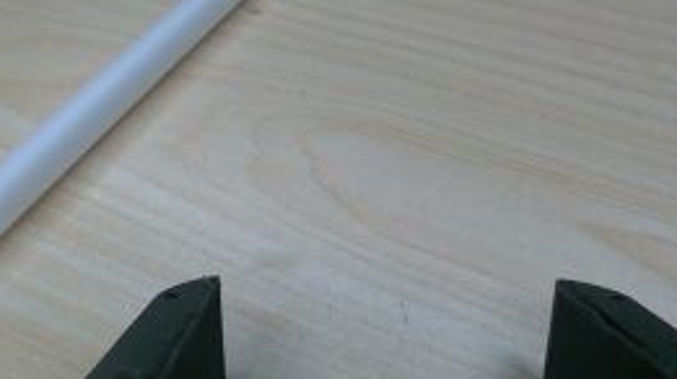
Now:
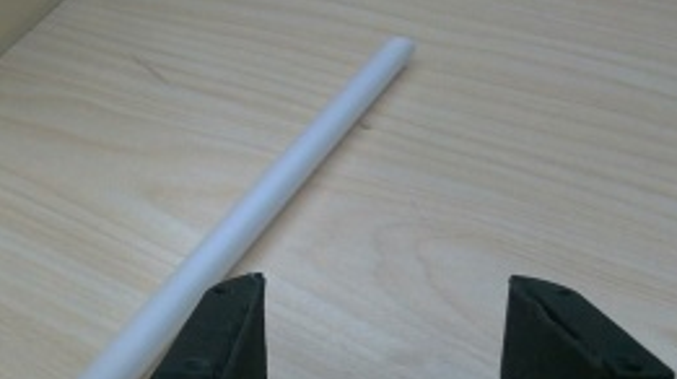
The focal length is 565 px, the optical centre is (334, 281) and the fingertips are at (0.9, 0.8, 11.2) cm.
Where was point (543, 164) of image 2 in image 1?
[458, 48]
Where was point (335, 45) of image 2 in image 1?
out of view
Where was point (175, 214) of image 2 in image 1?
[20, 110]
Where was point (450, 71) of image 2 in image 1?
out of view
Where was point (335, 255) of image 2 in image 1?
[205, 150]
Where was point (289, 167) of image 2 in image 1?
[143, 53]
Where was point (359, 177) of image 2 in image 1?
[240, 65]
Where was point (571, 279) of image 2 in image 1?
[480, 170]
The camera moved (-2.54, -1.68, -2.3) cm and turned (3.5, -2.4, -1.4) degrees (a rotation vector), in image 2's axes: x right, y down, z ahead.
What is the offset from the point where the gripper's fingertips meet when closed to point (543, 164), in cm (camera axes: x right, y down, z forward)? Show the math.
Same point in image 1: (458, 48)
Lens distortion: small
With the camera's turn undone = (458, 48) rotated by (-3.5, 2.4, 1.4) degrees = (485, 89)
Disparity in y = 89 - 164 = -75 px
Pixels from centre = 89 - 281 = -192 px
Depth = (focal length · move down - pixels from centre · move ahead) / disparity = (565 · (-1.68) - (-192) · (-2.3)) / (-75) = (-949.2 - 441.6) / (-75) = -1390.8 / (-75) = 18.5 cm
Right of the camera = (x - centre x) · depth / focal length = (543 - 334) · 18.5 / 565 = 6.8 cm
Down from the camera = (y - centre y) · depth / focal length = (164 - 281) · 18.5 / 565 = -3.8 cm
From the fingertips = (right, down, depth) - fingertips = (6.8, -3.8, 18.5) - (0.9, 0.8, 11.2) = (5.9, -4.6, 7.3) cm
Between the fingers? no
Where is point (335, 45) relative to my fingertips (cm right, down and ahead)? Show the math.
Same point in image 1: out of view, so can't triangulate
Depth ≈ 22.2 cm
Right of the camera = (x - centre x) · depth / focal length = (335 - 334) · 22.2 / 565 = 0.0 cm
Down from the camera = (y - centre y) · depth / focal length = (45 - 281) · 22.2 / 565 = -9.3 cm
From the fingertips = (right, down, depth) - fingertips = (0.0, -9.3, 22.2) - (0.9, 0.8, 11.2) = (-0.9, -10.1, 11.0) cm
Between the fingers? no
